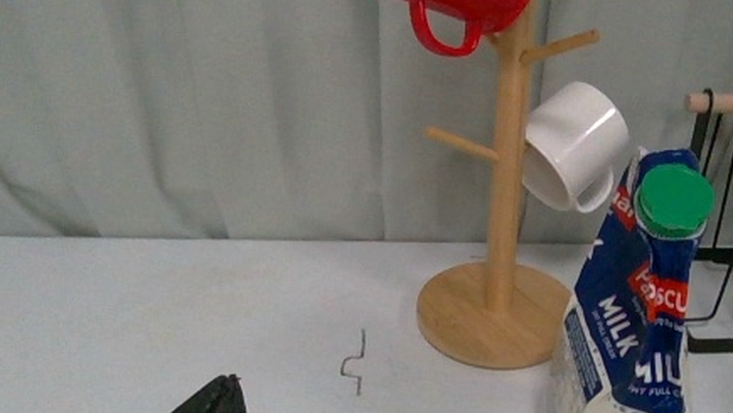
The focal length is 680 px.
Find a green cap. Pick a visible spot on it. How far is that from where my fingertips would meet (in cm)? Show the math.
Where the fingertips would meet: at (503, 382), depth ≈ 10.2 cm
Green cap: at (674, 198), depth ≈ 28.3 cm
Ahead = object depth − fingertip depth = 28.3 − 10.2 = 18.1 cm
Right of the fingertips ≈ 8.8 cm
Down from the fingertips ≈ -3.9 cm
Straight-line distance = √(ahead² + right² + down²) = √(18.1² + 8.8² + (-3.9)²) = 20.5 cm
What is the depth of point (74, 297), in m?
0.559
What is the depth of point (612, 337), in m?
0.338
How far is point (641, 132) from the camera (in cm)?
55.3
